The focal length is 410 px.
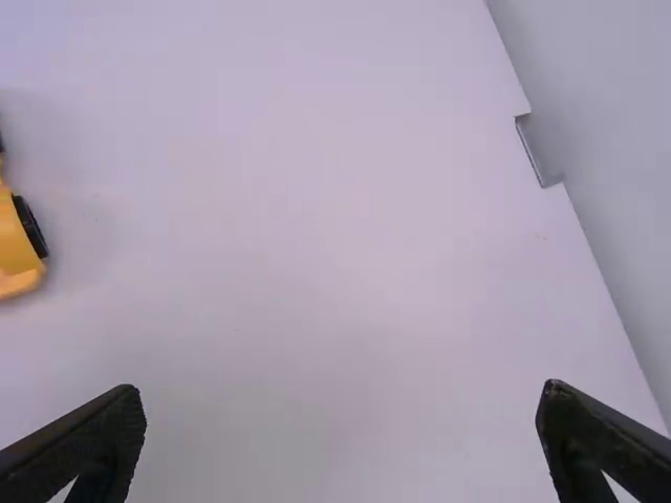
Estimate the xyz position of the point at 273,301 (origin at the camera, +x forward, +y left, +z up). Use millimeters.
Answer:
(217, 34, -24)

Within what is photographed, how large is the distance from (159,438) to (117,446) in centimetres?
11.0

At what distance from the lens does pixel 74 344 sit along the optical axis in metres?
0.174

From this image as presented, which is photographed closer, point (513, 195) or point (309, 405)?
point (309, 405)

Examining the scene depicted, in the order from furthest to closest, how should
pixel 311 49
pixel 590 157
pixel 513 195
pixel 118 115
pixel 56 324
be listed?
pixel 590 157, pixel 513 195, pixel 311 49, pixel 118 115, pixel 56 324

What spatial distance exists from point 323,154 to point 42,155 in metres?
0.142

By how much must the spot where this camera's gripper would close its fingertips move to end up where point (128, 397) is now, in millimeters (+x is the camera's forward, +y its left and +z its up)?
(-6, 46, 4)

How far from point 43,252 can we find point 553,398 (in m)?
0.190

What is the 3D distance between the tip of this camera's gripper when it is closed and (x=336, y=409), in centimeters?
13.4

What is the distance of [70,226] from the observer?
183mm

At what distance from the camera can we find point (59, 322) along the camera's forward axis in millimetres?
173

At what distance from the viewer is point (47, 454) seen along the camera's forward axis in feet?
0.215

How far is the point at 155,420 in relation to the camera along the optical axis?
18.1cm

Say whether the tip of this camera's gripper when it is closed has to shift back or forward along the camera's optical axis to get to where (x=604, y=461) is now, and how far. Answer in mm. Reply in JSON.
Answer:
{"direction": "back", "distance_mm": 23}

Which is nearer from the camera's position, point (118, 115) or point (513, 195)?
point (118, 115)

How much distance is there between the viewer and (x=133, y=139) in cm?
20.3

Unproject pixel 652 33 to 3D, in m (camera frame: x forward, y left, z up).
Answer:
(0.295, -0.228, 0.161)

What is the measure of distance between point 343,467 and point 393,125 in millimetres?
215

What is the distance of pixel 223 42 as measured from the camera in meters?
0.236

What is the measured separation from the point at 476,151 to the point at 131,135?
0.237 metres

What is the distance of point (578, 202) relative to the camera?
0.375 meters

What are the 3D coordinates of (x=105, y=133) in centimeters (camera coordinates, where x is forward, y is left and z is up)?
(19.7, 11.2, 5.9)

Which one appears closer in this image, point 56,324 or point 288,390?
point 56,324

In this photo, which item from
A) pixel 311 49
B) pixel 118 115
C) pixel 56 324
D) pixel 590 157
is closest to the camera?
pixel 56 324

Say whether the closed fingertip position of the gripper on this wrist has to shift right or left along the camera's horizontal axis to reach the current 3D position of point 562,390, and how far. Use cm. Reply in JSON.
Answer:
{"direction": "right", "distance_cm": 4.7}

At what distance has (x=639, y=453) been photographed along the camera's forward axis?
6.4 centimetres

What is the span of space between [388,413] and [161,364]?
4.94 inches
